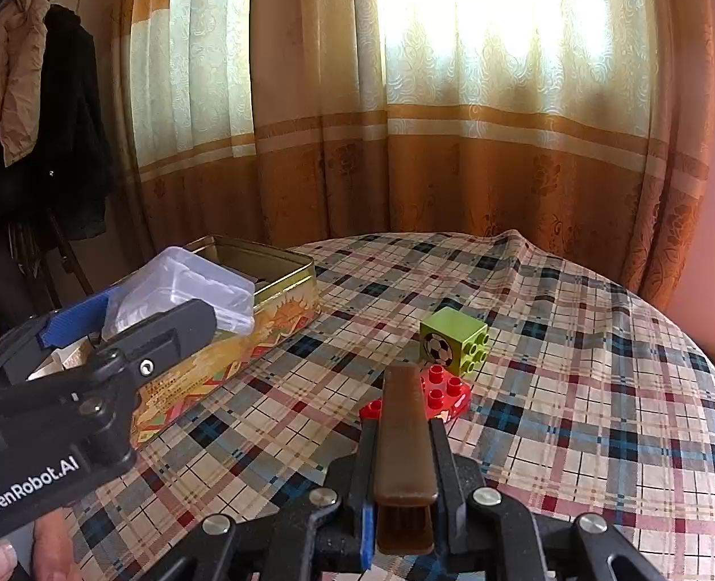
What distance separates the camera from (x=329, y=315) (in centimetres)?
32.2

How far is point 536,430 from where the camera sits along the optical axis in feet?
0.589

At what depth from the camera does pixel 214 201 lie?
1.055 m

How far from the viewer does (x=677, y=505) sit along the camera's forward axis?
10.0 cm

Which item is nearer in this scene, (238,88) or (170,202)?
(238,88)

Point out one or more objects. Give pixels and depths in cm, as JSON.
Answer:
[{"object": "curtain", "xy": [453, 164], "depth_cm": 65.1}]

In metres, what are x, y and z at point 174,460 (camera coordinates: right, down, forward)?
(-0.121, 0.102, 0.183)

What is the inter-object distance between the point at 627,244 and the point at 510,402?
0.499 metres

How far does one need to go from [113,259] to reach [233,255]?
158.3cm

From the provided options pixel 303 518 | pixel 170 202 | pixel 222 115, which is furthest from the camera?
pixel 170 202

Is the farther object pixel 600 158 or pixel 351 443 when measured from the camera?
pixel 600 158

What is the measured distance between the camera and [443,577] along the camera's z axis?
0.111 metres

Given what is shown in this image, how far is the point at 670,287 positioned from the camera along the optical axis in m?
0.436

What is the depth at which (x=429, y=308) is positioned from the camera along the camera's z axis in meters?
0.317

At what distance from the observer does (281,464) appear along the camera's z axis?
0.181 m

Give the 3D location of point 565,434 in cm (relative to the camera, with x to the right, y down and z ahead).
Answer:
(12.6, 8.5, 17.2)

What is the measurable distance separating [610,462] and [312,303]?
0.260m

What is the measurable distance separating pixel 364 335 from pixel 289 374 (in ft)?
0.237
